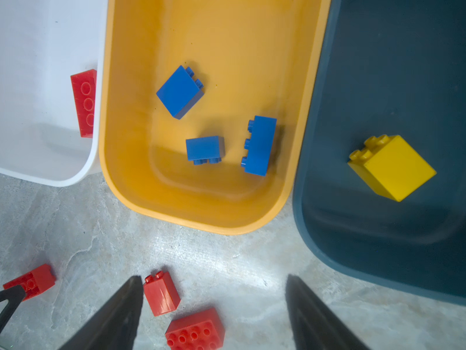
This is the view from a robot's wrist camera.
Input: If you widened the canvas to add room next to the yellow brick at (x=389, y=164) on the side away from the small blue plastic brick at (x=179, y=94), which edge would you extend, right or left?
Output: right
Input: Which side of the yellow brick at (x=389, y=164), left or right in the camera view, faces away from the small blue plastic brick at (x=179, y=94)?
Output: right
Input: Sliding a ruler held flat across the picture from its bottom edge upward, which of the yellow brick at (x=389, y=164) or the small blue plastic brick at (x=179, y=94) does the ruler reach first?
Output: the yellow brick
